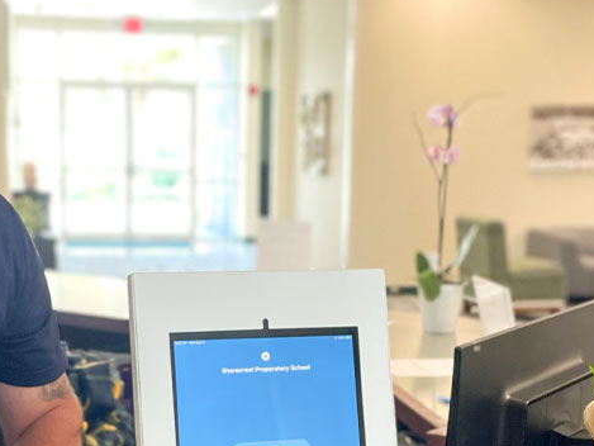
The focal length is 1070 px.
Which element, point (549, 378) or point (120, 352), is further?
point (120, 352)

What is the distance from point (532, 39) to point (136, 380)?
10485 mm

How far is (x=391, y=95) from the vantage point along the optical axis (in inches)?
420

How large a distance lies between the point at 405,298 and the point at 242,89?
11.3m

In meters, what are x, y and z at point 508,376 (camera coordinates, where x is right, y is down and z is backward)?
(0.27, 0.20, -1.39)

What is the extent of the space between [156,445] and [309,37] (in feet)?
38.5

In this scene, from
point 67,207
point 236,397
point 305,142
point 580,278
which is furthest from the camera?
point 67,207

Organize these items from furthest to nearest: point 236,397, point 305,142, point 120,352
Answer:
point 305,142, point 120,352, point 236,397

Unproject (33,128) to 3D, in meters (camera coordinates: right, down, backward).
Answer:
(-3.75, -1.34, -15.23)

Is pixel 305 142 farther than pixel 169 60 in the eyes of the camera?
No

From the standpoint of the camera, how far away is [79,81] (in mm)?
15338

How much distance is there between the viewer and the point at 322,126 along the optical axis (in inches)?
454

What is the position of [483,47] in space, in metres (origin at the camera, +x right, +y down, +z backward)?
(1.82, -1.71, -10.79)

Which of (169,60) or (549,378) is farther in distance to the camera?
(169,60)

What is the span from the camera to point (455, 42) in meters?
10.7

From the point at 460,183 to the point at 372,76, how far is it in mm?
1373

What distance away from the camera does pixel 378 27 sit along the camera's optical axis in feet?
34.7

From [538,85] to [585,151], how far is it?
816 mm

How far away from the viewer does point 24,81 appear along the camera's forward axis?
15.2 meters

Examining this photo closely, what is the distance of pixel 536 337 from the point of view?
1.46 meters

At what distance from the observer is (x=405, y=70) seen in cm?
1068

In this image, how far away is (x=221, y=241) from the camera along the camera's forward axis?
1610 centimetres

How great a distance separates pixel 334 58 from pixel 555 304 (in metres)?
6.37
